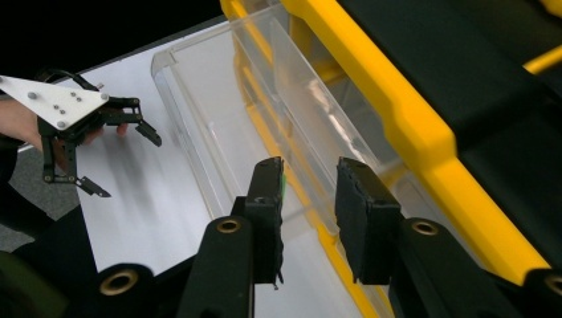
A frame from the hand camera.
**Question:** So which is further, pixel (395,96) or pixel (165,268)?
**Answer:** pixel (165,268)

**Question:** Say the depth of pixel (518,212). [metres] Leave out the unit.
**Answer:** 0.108

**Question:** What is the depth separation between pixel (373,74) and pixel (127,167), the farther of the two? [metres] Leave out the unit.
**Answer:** 0.325

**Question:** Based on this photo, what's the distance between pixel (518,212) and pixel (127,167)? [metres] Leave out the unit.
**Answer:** 0.479

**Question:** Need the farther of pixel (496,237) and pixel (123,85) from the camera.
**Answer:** pixel (123,85)

